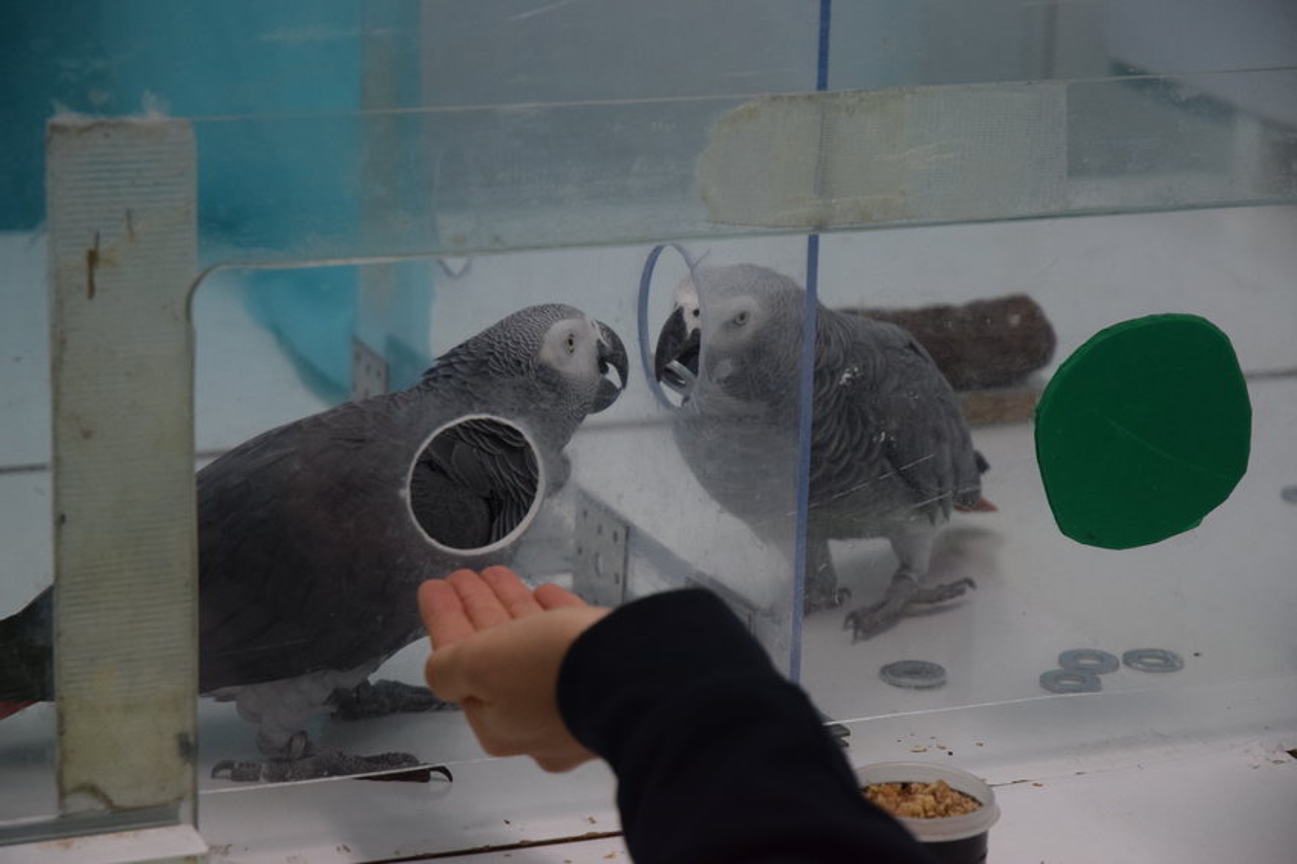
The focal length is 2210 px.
Prompt: How far does the camera sit from the green circular sticker? Use centimetres.
Response: about 90.4 centimeters

Prompt: i need the depth for the plastic food bowl
Use centimetres.
Response: about 80.4 centimeters

Prompt: At what distance from the camera does point (1192, 338) appear? Use centimetres.
Response: about 89.9 centimeters

Prompt: Depth of point (1241, 442) from the viewer? Use centimetres.
Response: about 92.4 centimeters

